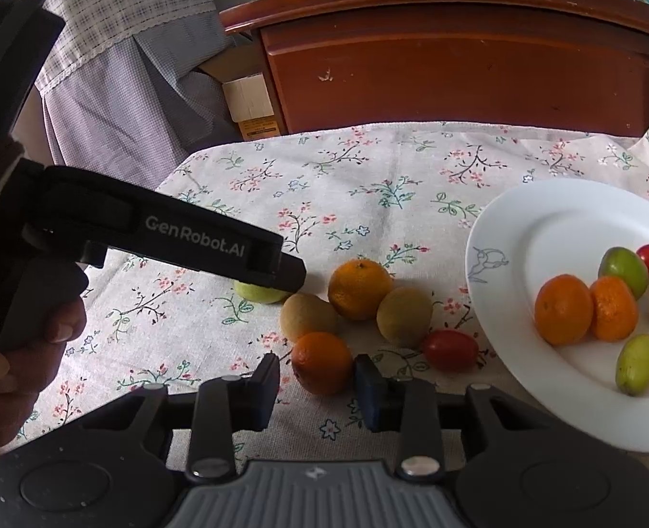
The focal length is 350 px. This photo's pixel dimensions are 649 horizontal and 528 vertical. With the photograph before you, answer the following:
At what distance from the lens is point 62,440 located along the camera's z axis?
0.051m

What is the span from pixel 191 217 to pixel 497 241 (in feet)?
0.566

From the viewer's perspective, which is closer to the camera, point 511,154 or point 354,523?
point 354,523

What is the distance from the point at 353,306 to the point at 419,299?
0.112 ft

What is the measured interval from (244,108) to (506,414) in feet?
1.809

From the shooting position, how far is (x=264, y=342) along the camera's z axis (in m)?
0.196

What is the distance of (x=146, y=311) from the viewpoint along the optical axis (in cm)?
23.4

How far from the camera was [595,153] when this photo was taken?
0.257 metres

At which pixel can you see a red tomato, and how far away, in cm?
(450,350), 15.2 cm

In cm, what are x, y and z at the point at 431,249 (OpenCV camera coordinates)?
(6.9, -1.0, 22.3)

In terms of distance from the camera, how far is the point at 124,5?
0.374 meters

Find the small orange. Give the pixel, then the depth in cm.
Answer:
(322,362), 13.3 cm

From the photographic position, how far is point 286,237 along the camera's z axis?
26.4 cm

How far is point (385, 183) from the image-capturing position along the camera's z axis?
0.941ft

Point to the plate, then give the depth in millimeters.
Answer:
(560, 225), 206 millimeters

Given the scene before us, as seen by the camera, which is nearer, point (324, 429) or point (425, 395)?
point (425, 395)

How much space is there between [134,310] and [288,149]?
229 millimetres

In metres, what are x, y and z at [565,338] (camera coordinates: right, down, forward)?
(0.112, 0.033, 0.135)

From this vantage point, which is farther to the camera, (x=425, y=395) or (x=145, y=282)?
(x=145, y=282)

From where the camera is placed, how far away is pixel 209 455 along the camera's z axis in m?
0.058
